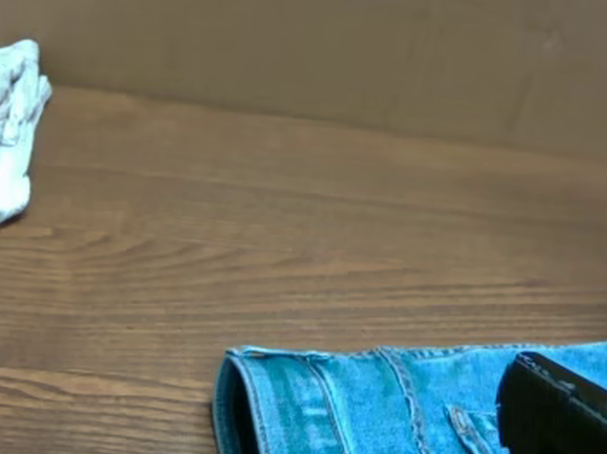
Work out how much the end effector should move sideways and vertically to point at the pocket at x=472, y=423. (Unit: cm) Shift it 11.4 centimetres right and 15.7 centimetres down.
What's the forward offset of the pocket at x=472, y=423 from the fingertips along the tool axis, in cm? About 12.1 centimetres along the axis.
